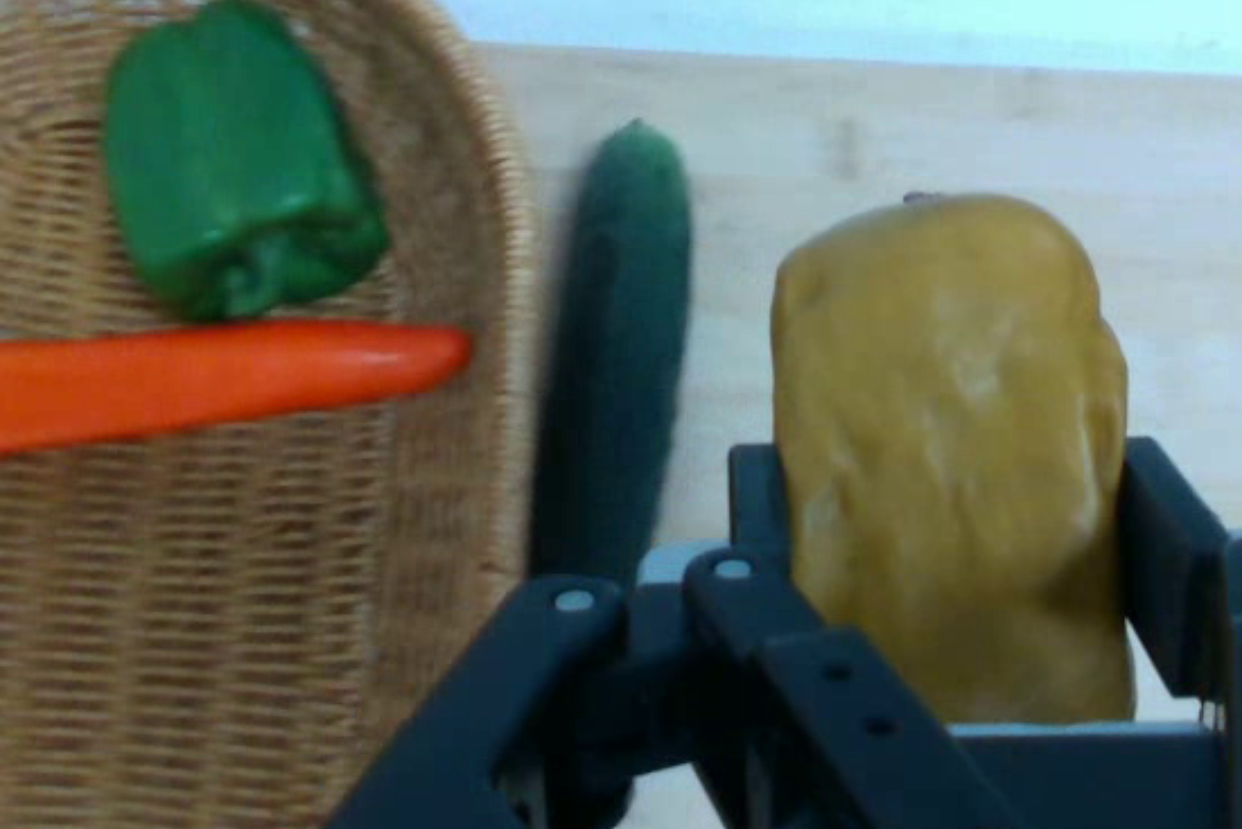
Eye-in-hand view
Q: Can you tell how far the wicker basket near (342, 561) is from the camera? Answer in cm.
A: The range from the camera to the wicker basket near (342, 561) is 40.5 centimeters.
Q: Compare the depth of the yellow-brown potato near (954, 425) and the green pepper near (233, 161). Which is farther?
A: Seen from the camera, of the yellow-brown potato near (954, 425) and the green pepper near (233, 161) the further one is the green pepper.
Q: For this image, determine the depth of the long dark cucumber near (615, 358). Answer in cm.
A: The range from the camera to the long dark cucumber near (615, 358) is 40.0 centimeters.
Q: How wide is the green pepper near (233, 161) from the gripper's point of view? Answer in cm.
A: To fit around the green pepper near (233, 161), the fingers should spread 6.6 centimeters.
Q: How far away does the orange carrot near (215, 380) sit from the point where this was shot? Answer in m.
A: In camera coordinates, the orange carrot near (215, 380) has a depth of 0.387 meters.
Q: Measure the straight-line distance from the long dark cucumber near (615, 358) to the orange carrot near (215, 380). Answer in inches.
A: The Euclidean distance from the long dark cucumber near (615, 358) to the orange carrot near (215, 380) measures 4.4 inches.
